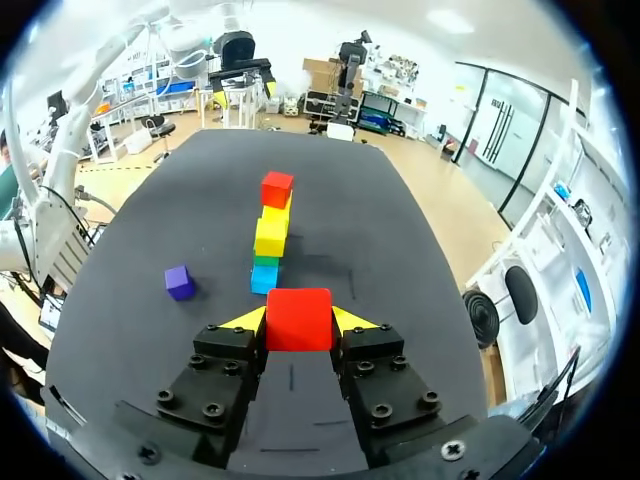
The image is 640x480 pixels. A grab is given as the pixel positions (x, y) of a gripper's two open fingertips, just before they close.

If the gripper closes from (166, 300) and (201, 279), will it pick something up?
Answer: Yes

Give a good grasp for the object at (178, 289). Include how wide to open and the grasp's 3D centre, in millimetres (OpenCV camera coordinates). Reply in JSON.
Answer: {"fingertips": [[165, 291], [200, 281]], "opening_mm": 53, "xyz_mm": [-161, 70, 235]}

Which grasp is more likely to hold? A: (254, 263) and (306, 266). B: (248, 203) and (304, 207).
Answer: B

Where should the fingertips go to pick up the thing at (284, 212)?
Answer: [[244, 231], [295, 194]]

